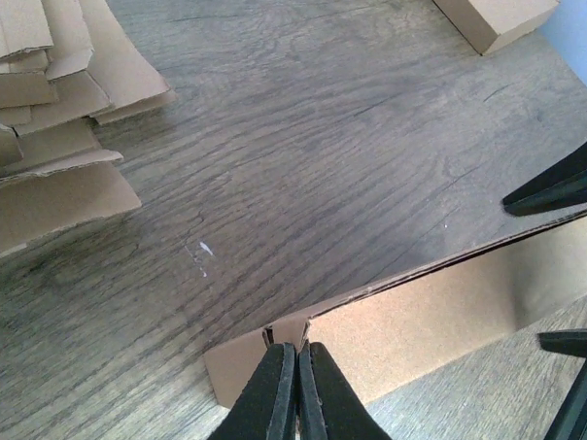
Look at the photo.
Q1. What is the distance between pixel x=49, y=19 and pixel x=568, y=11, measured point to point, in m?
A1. 0.683

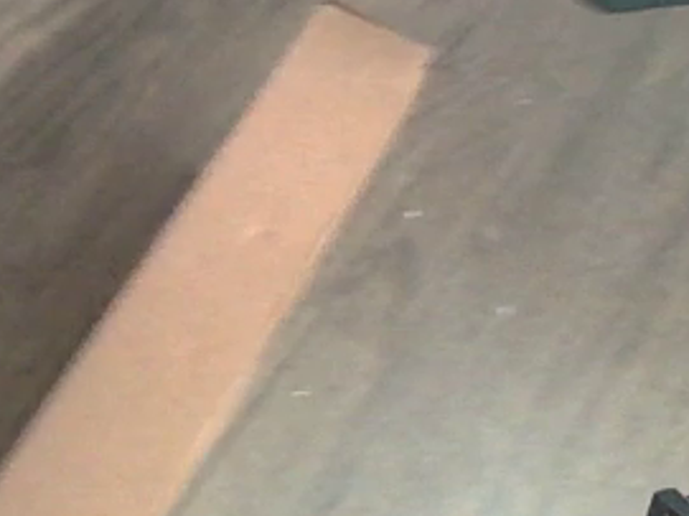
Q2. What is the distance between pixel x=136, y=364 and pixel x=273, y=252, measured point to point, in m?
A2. 0.039

